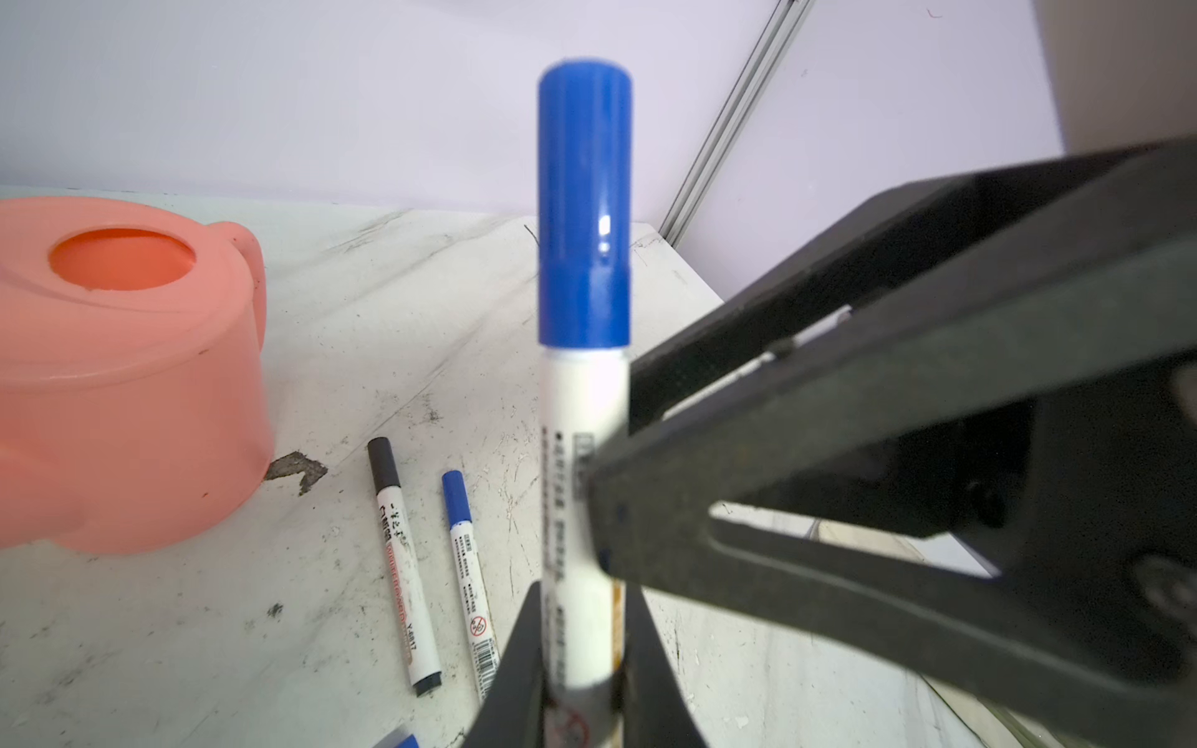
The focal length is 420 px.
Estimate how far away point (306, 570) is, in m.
0.221
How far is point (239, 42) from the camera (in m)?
0.314
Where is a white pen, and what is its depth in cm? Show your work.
Location: (421, 658)
Endpoints: (380, 436), (428, 691)
Apparent size = sqrt((428 - 380)**2 + (691 - 436)**2) = 259 px
Physical size ~ 13.6 cm
Distance = focal length * physical size / apparent size = 420 * 13.6 / 259 = 22.1 cm
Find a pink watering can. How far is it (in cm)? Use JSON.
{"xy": [134, 424], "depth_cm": 15.2}
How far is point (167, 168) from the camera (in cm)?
33.7
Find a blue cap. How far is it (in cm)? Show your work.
Location: (583, 126)
Endpoints: (538, 204), (629, 204)
Apparent size = 629 - 538 = 91 px
Physical size ~ 1.2 cm
Distance = focal length * physical size / apparent size = 420 * 1.2 / 91 = 5.5 cm
